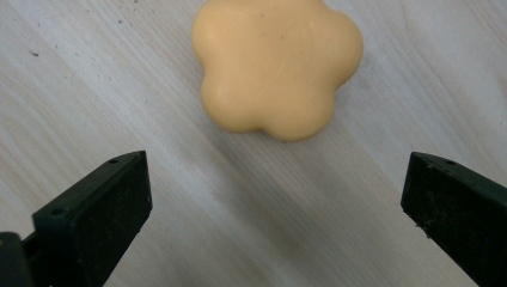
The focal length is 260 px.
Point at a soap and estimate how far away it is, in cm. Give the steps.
Position in the image: (278, 66)
Edges: (203, 70), (355, 70)
Size in the image = 355 − 203 = 152 px
Physical size ≈ 5.6 cm
Depth = focal length × physical size / size in the image = 260 × 5.6 / 152 = 9.6 cm
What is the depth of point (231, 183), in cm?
13.3
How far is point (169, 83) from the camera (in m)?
0.127
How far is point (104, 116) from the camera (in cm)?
13.0
